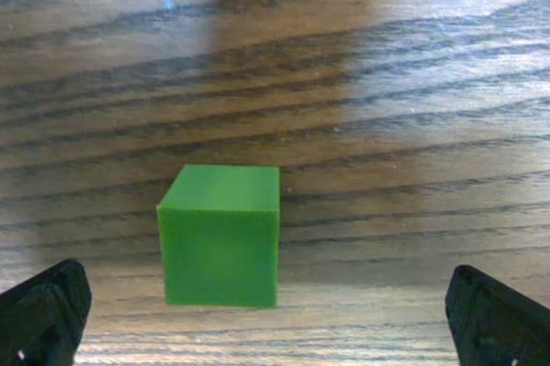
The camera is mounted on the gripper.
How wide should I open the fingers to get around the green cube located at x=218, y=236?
Approximately 2.6 cm
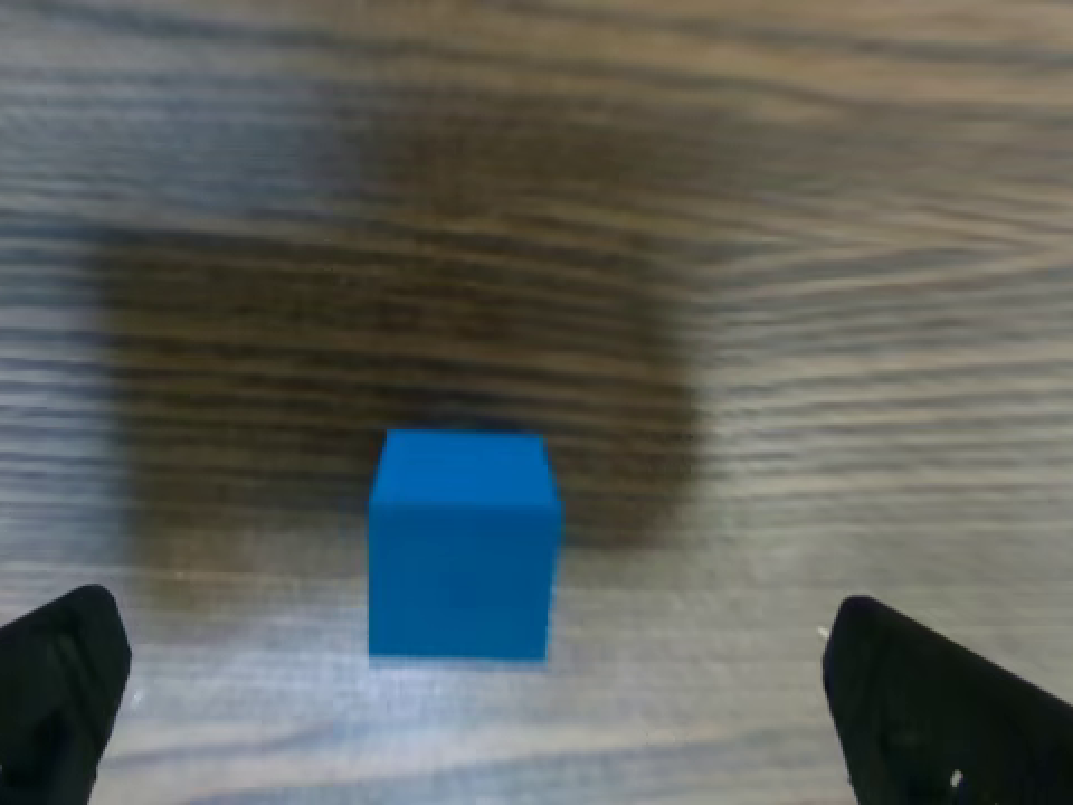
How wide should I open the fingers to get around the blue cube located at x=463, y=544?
Approximately 2.5 cm
